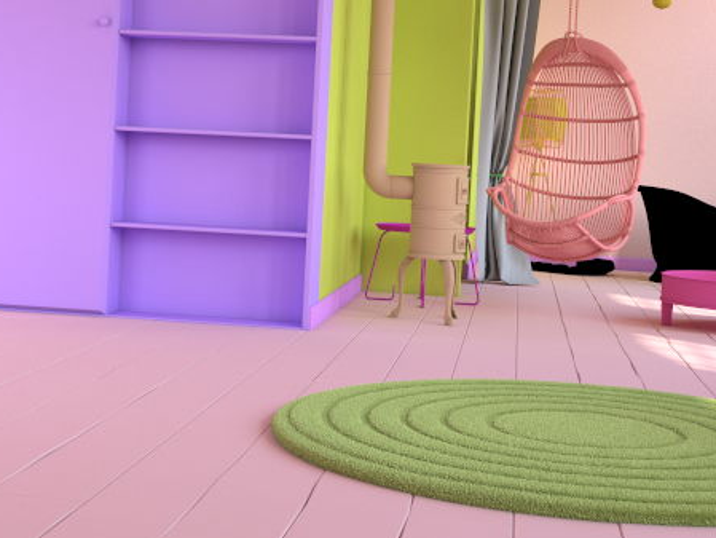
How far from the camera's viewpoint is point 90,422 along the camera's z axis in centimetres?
430

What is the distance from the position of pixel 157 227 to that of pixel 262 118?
752 millimetres

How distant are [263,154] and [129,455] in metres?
3.31

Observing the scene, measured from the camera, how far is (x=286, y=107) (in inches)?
275

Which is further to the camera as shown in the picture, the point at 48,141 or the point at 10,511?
the point at 48,141

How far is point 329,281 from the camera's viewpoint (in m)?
7.48

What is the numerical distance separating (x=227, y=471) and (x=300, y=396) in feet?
4.03

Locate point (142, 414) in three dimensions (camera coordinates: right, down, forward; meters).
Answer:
(-0.68, 0.46, 4.48)

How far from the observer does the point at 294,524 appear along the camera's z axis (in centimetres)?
327

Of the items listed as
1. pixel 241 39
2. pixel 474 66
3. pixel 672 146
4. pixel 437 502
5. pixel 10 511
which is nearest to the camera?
pixel 10 511

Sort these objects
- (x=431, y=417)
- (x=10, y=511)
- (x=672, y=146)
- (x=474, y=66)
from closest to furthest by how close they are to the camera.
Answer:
(x=10, y=511), (x=431, y=417), (x=474, y=66), (x=672, y=146)

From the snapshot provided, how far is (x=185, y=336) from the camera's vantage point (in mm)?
6387

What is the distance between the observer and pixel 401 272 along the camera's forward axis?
7524 mm

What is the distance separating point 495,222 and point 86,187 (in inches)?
155

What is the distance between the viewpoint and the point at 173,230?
708 centimetres

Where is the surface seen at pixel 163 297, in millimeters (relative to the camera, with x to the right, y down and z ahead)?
(-981, 143, 7115)

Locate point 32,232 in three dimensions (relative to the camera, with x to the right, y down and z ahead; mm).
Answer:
(-1599, -180, 6901)

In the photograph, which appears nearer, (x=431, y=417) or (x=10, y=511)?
(x=10, y=511)

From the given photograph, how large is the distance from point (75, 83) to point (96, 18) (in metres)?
0.33

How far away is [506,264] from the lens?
1002cm

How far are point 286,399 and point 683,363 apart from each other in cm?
227

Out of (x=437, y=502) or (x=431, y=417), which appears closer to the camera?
(x=437, y=502)

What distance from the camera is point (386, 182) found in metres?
7.46
